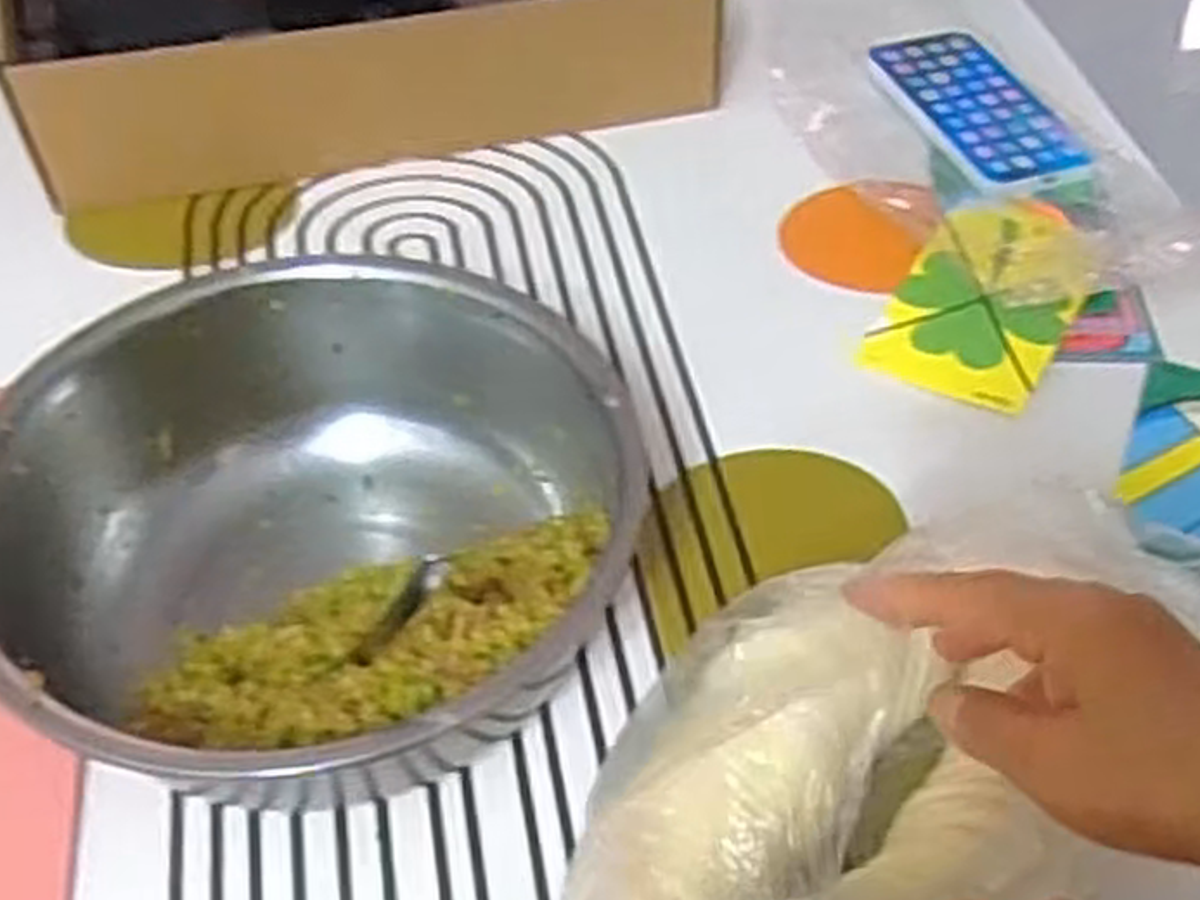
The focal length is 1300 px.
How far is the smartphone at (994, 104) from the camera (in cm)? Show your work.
Edges: (906, 37), (1059, 191)
Actual size parallel to the image plane ≈ 12.4 cm
Size in the image = √((1059 − 906)² + (191 − 37)²) = 217 px
Distance = focal length × actual size / size in the image = 1300 × 12.4 / 217 = 74.3 cm
